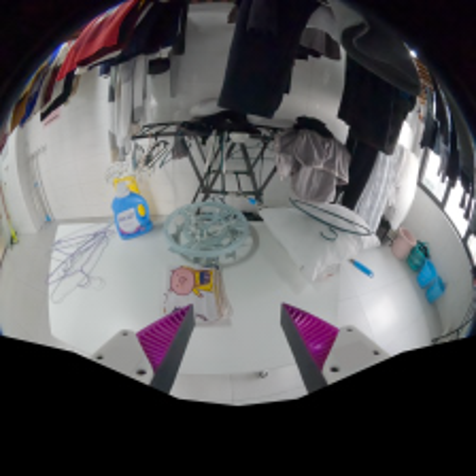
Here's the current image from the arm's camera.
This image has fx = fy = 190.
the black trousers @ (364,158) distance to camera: 109.5 cm
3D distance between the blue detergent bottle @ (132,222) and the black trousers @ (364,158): 156.5 cm
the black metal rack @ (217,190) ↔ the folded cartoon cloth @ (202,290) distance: 94.7 cm
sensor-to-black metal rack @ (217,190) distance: 133.3 cm
